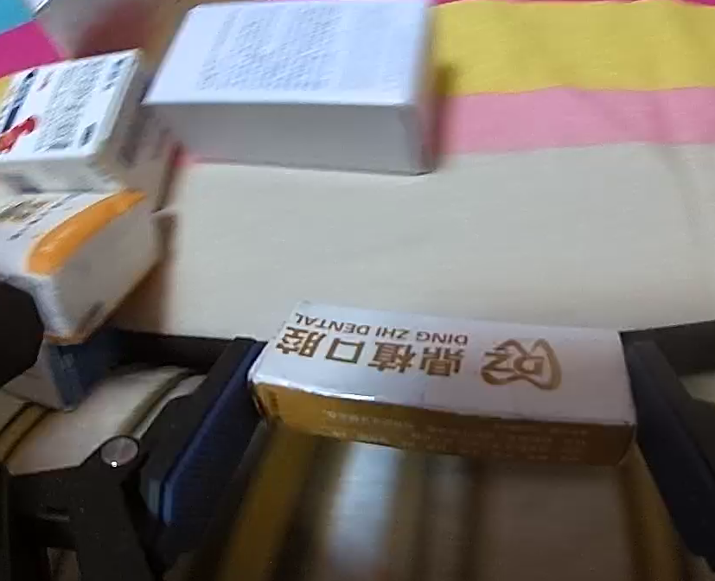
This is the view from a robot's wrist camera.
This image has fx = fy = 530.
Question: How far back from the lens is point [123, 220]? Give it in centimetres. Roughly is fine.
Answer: It's about 14 cm away.

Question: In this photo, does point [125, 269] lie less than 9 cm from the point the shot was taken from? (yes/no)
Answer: no

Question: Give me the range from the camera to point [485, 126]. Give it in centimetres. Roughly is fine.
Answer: Around 16 cm.

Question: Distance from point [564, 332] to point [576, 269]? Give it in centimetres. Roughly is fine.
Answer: Estimated: 4 cm.

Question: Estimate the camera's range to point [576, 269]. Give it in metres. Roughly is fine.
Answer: Around 0.14 m.

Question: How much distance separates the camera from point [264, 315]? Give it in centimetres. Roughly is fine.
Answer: About 16 cm.

